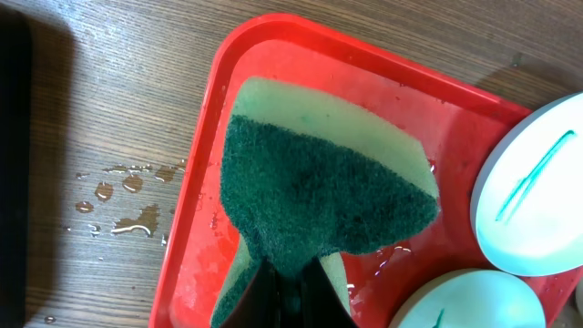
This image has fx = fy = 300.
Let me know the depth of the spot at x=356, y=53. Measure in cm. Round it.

Around 21 cm.

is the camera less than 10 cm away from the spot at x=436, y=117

no

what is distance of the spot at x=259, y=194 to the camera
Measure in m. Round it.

It's roughly 0.08 m from the lens.

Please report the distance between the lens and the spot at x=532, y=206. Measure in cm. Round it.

That's 28 cm.

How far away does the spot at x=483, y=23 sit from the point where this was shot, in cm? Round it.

About 23 cm from the camera.

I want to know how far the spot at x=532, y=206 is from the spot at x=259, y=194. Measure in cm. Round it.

Best guess: 31 cm.

